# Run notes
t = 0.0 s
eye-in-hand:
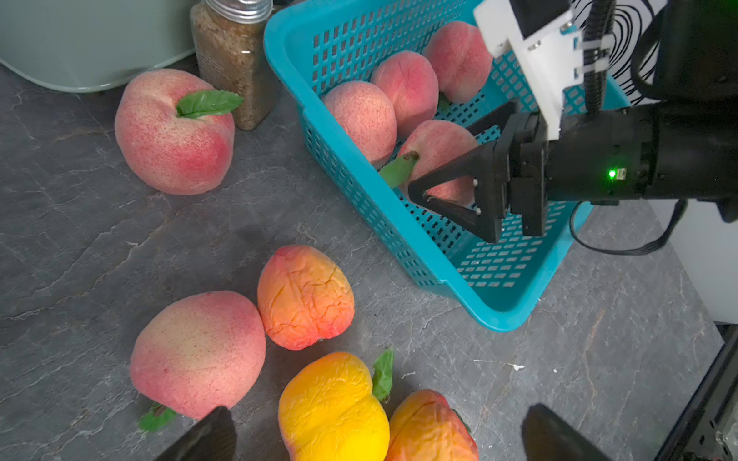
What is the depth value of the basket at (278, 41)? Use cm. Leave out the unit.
20.8
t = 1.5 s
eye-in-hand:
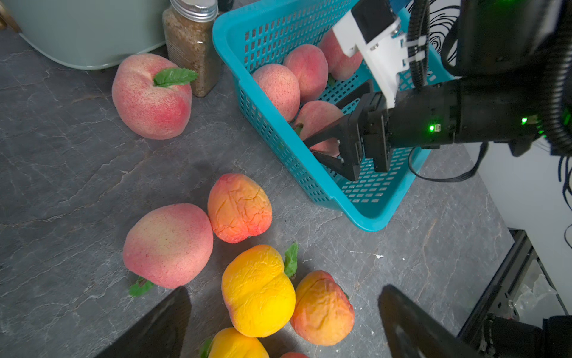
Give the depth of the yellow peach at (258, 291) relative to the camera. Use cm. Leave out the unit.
18.3
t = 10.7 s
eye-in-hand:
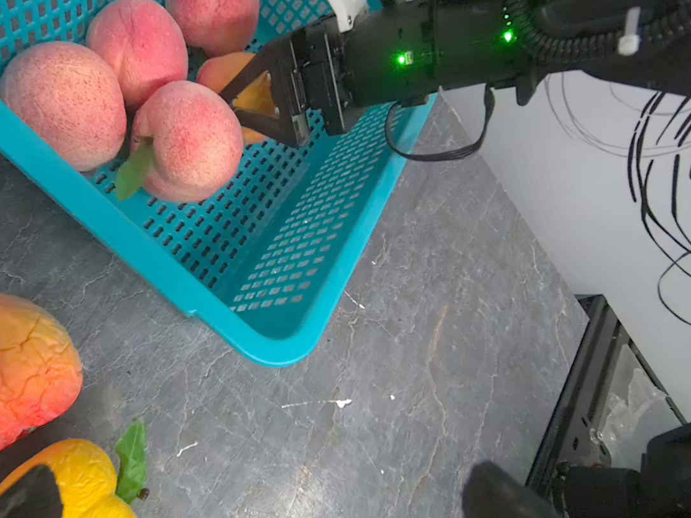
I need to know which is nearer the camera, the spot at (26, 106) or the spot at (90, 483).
spot at (90, 483)
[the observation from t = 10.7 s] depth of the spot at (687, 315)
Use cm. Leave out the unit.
66.2
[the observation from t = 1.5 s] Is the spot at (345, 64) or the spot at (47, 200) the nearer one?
spot at (47, 200)
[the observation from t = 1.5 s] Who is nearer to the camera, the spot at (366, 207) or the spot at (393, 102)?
spot at (393, 102)
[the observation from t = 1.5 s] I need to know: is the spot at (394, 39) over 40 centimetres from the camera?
no
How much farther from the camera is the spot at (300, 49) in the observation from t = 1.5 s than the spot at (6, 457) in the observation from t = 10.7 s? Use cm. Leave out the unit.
8.1
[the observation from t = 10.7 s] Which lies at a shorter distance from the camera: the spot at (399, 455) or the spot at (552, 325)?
spot at (399, 455)
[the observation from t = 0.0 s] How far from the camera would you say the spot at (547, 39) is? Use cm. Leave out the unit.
18.2
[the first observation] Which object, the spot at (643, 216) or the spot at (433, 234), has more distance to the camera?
spot at (643, 216)
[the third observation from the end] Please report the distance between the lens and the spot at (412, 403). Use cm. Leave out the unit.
23.6
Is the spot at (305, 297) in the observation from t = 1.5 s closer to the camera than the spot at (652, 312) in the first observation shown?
yes
